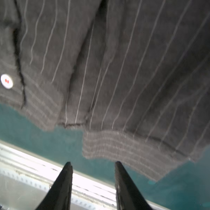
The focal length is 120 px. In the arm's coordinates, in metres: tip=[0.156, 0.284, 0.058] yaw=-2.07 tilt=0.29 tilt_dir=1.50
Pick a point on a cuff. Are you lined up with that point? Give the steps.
Cuff: at (128, 148)
Spot straight below the gripper: (97, 133)
Gap right in the image: about 0.033 m
Gap up in the image: about -0.010 m
Image right, in the arm's axes = (cos(yaw), sin(yaw)) = (cos(-2.07), sin(-2.07)) = (-0.479, -0.878)
Image up, in the arm's axes = (-sin(yaw), cos(yaw)) = (0.878, -0.479)
Move = gap right * image right + gap up * image up = 0.033 * (-0.479, -0.878) + (-0.010) * (0.878, -0.479) = (-0.025, -0.024) m
New position = tip + move = (0.156, 0.284) + (-0.025, -0.024) = (0.131, 0.260) m
Distance to move = sqrt((-0.025)^2 + (-0.024)^2) = 0.035 m
Lined up (within 0.02 m)? 0.035 >= 0.02, so no
